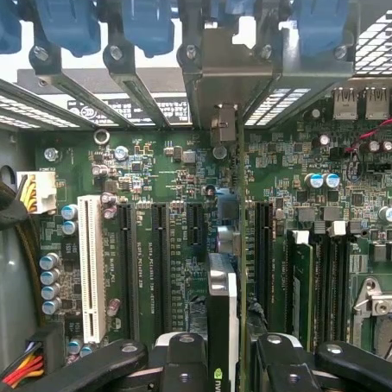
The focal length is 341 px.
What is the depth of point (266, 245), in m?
0.20
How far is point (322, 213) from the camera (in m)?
0.20
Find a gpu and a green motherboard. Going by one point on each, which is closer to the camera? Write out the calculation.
Gpu: pixel (223, 298), depth: about 13.2 cm
Green motherboard: pixel (163, 168), depth: about 20.3 cm
Compare the depths: 13.2 < 20.3
Closer to the camera: gpu
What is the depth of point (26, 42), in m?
0.09
